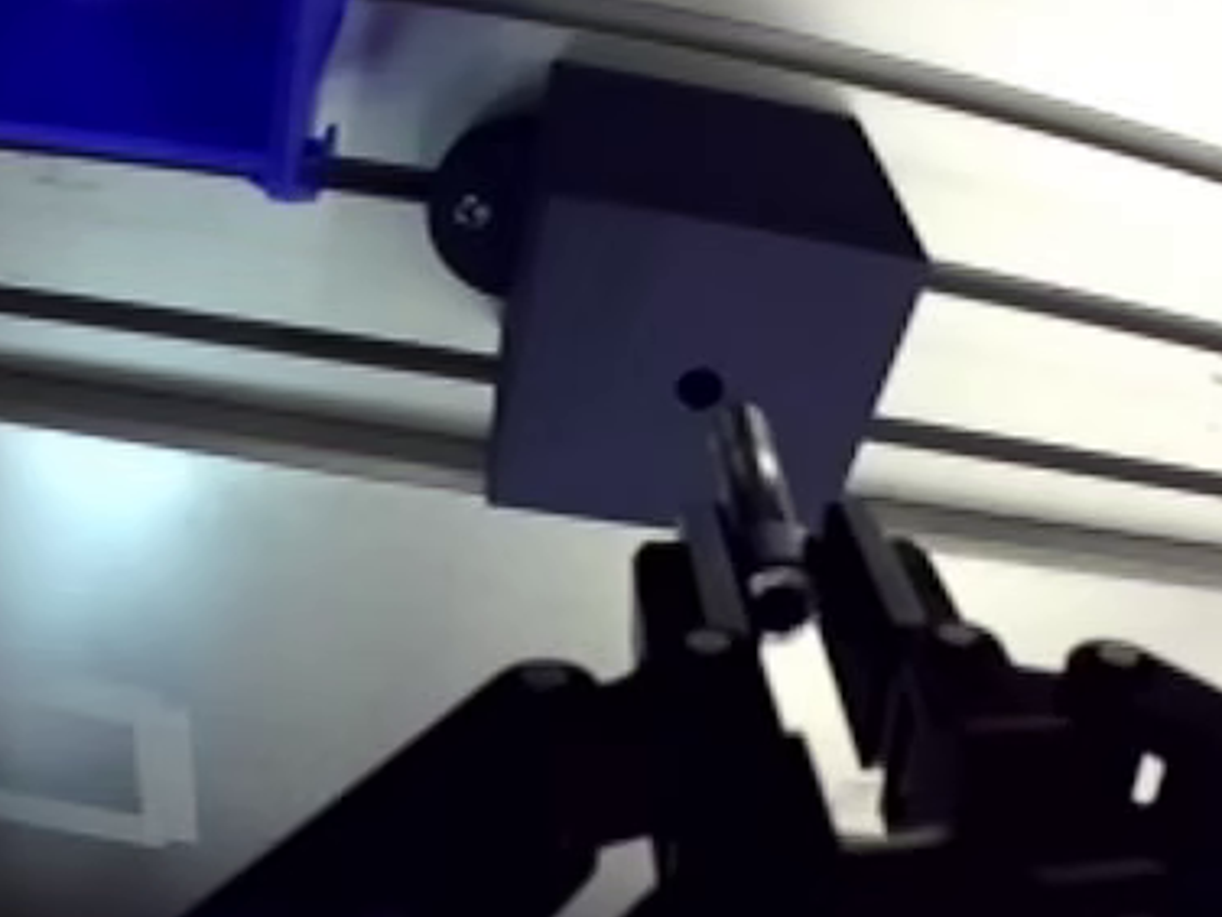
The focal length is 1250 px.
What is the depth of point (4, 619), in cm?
37.0
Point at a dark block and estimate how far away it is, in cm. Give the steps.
Location: (726, 261)
Opposite edges: (518, 280), (895, 351)
Size in the image = √((895 - 518)² + (351 - 280)²) = 384 px
Physical size ≈ 7.5 cm
Depth = focal length · physical size / size in the image = 1250 · 7.5 / 384 = 24.4 cm
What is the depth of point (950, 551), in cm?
35.2
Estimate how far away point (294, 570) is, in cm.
35.5
